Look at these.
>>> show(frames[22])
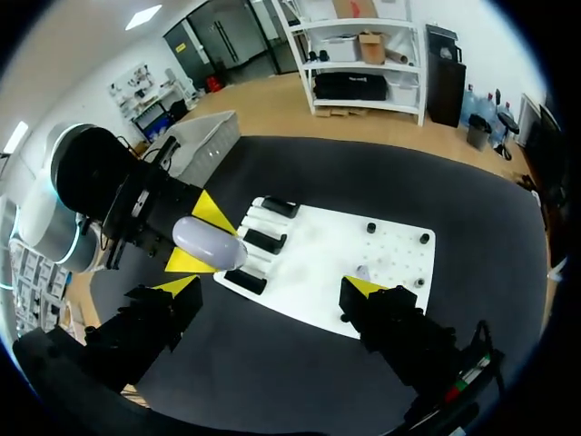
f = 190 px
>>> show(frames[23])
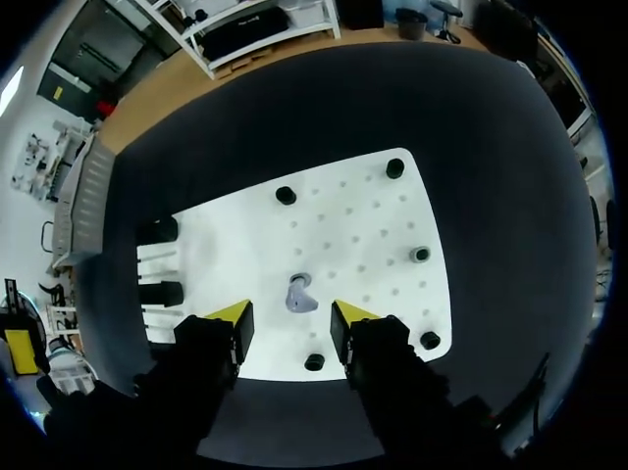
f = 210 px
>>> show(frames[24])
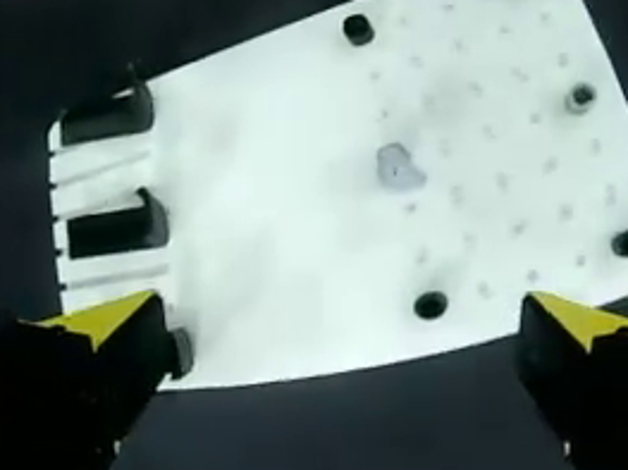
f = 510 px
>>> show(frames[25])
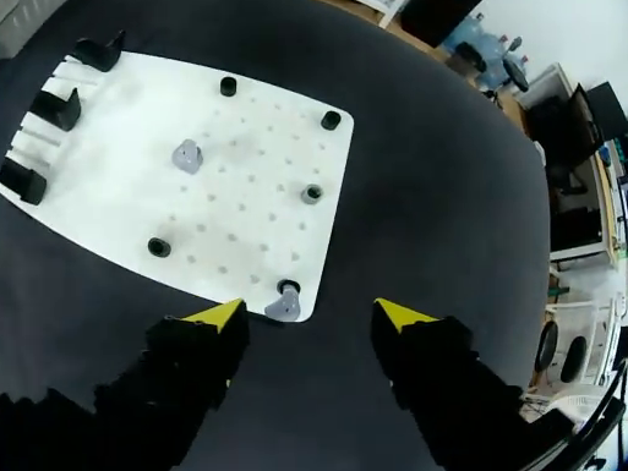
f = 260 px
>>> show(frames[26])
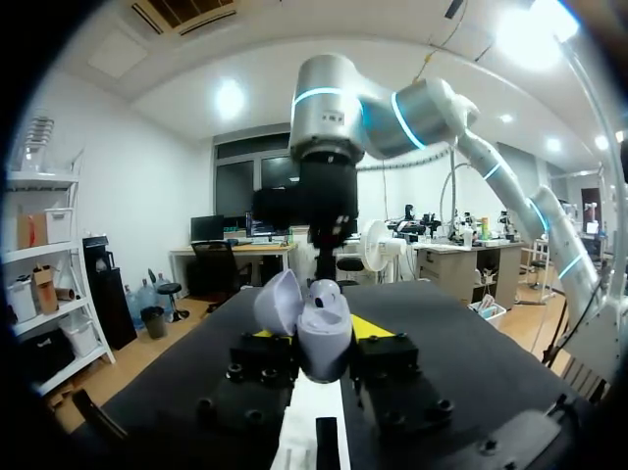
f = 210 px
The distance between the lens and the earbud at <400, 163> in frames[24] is 19.3 cm.
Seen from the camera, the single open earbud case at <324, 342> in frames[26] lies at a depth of 9.2 cm.
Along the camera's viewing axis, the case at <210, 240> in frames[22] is 10.9 cm out.
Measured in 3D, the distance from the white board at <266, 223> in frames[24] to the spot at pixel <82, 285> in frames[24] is 12.0 cm.
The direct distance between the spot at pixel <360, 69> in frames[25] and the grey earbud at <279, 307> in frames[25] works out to 22.3 cm.
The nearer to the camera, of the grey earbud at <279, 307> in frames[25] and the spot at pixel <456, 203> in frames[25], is the grey earbud at <279, 307> in frames[25].
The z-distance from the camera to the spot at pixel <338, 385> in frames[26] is 23.4 cm.
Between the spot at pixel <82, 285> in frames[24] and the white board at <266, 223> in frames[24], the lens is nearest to the white board at <266, 223> in frames[24].
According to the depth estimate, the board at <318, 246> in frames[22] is 25.3 cm from the camera.
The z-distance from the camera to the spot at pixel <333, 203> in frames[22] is 29.1 cm.
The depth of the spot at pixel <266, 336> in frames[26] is 9.7 cm.
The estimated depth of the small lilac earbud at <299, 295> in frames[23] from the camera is 11.0 cm.
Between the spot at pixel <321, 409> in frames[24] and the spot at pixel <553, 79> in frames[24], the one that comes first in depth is the spot at pixel <553, 79> in frames[24].
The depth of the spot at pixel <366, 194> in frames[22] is 27.9 cm.
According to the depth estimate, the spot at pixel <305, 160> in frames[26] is 22.1 cm from the camera.
